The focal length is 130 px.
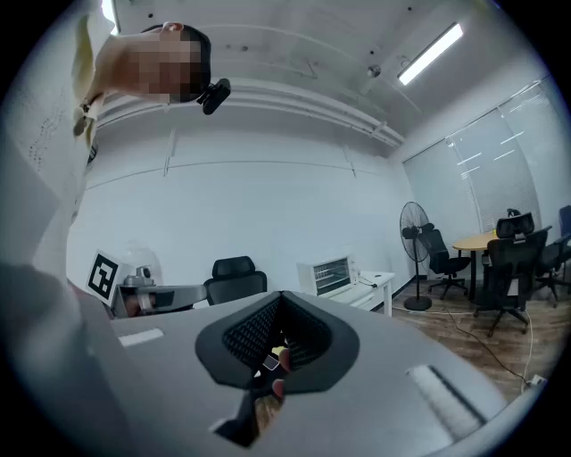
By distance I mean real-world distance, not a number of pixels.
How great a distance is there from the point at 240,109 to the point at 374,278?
2.37 m

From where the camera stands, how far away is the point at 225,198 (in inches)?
50.88

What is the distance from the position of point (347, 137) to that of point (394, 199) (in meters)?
1.65

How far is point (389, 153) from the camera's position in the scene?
234.8 cm

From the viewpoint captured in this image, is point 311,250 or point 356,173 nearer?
point 311,250

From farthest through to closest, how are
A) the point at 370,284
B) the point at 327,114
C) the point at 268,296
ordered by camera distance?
the point at 327,114 > the point at 370,284 > the point at 268,296

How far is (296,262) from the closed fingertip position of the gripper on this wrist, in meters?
1.31

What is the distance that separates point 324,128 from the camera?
84.58 inches

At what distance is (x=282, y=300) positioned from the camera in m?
0.10

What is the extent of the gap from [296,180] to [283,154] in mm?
423

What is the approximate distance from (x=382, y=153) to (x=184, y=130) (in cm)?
381.9

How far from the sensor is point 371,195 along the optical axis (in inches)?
82.25

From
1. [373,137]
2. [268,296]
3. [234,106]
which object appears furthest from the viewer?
[373,137]

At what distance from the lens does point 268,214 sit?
140.1cm

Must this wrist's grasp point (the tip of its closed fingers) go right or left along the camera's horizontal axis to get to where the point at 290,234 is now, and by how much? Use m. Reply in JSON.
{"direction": "right", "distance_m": 0.062}

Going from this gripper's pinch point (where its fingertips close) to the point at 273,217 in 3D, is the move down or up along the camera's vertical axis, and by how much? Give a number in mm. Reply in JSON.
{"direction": "up", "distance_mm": 145}

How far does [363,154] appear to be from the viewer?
7.758 ft

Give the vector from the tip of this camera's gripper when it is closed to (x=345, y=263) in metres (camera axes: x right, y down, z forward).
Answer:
(0.501, 0.256, 0.914)

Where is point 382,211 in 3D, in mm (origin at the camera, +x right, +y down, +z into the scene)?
(1736, -267, 2092)

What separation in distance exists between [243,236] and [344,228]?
4.163ft

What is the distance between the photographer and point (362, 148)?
2425 mm

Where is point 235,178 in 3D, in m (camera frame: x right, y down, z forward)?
(-0.549, -0.516, 1.377)

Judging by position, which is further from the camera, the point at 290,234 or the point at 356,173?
the point at 356,173

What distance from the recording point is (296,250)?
4.592 feet

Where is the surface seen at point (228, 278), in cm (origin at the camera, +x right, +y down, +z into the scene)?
(-47.7, 44.8, 104.4)

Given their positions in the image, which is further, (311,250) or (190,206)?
(311,250)

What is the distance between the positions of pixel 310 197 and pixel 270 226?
0.64 metres
